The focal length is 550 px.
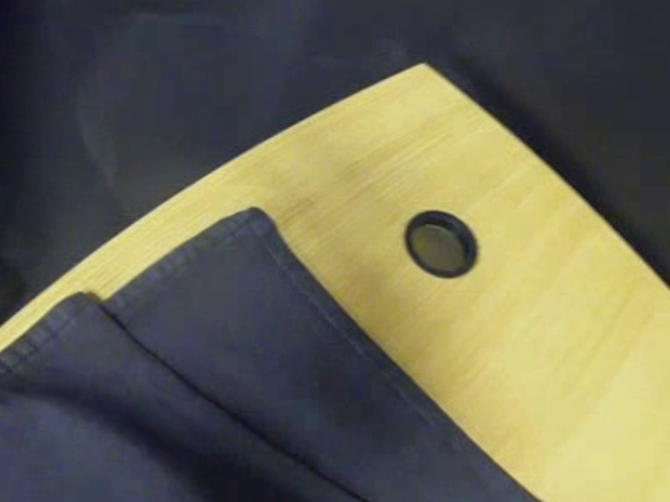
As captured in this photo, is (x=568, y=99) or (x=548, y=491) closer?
(x=548, y=491)

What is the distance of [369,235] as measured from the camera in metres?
0.40

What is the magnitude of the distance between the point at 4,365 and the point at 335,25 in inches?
19.51

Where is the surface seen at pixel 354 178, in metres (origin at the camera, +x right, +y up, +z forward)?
(0.014, 0.066, 0.421)

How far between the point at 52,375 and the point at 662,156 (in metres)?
0.48

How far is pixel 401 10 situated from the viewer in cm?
49.9

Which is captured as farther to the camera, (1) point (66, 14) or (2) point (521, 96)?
(1) point (66, 14)

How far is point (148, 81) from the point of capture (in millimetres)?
657

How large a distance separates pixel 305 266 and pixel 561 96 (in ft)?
0.93

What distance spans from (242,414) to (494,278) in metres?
0.23

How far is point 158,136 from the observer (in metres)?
0.70

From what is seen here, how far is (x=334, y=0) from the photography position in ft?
1.74

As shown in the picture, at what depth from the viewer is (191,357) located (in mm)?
309

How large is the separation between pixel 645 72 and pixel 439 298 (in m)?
0.26

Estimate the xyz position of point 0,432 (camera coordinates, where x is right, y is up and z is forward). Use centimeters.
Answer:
(-19.9, -10.5, 25.1)

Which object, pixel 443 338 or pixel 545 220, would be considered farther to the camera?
pixel 545 220

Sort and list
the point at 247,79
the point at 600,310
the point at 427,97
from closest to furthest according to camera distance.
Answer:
the point at 600,310, the point at 427,97, the point at 247,79

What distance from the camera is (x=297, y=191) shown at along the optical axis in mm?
401

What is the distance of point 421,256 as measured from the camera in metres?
0.40

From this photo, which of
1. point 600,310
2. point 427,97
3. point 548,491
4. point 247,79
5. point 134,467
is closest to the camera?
point 134,467

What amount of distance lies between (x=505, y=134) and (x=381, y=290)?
0.24m

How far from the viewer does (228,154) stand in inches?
27.92

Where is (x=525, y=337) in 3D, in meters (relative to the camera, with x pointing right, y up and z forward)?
(0.143, -0.072, 0.380)
